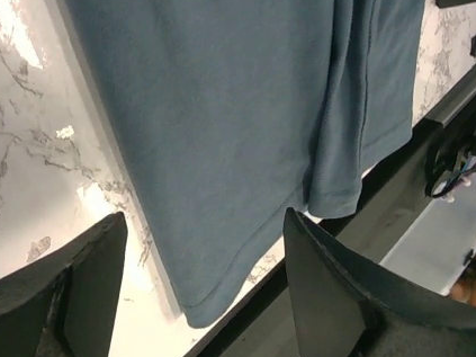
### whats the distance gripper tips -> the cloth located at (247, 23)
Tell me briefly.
It's 8.9 cm.

